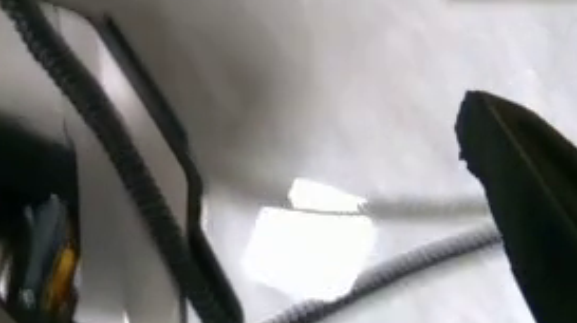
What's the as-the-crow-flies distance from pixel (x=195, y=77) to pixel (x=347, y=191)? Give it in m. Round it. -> roughly 0.21 m
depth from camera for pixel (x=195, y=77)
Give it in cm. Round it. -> roughly 74 cm
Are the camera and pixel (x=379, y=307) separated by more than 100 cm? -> no
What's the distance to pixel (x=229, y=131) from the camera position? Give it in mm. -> roughly 756 mm
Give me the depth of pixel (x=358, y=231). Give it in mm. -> roughly 793 mm
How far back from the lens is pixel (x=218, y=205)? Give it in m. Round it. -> roughly 0.77 m
